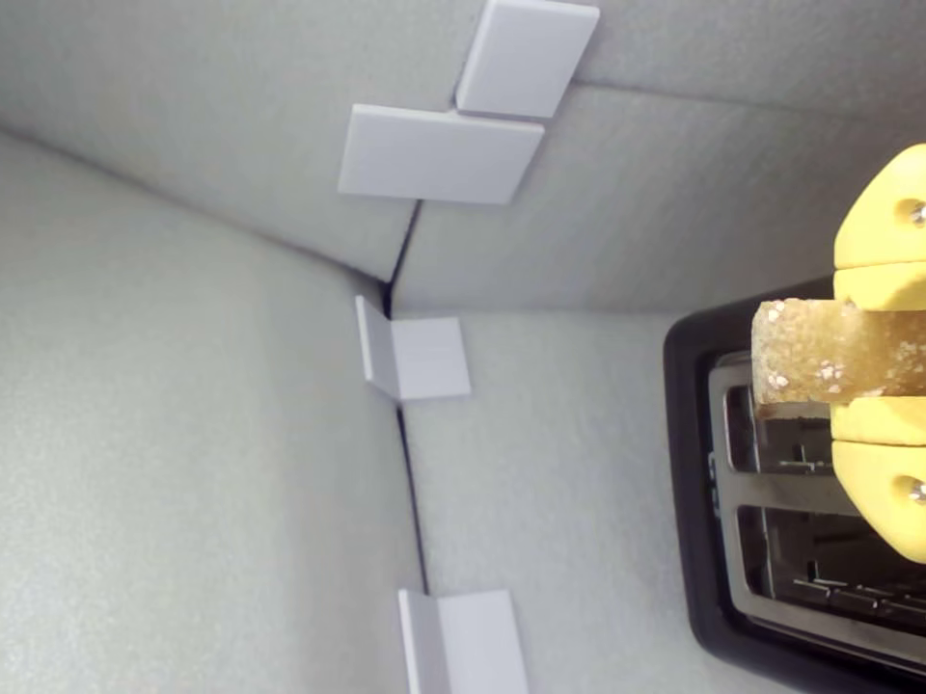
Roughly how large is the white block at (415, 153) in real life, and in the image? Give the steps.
Physical size ≈ 12.9 cm
Edges: (345, 148), (529, 163)
Apparent size = √((529 − 345)² + (163 − 148)²) = 185 px
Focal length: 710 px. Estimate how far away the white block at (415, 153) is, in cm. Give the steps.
Distance from the camera = focal length × physical size ÷ apparent size = 710 × 12.9 ÷ 185 = 49.5 cm
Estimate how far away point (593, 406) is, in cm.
65.1
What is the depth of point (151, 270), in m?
0.424
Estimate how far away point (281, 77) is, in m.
0.412
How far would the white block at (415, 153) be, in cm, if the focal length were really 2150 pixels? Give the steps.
Distance from the camera = focal length × physical size ÷ apparent size = 2150 × 12.9 ÷ 185 = 149.9 cm
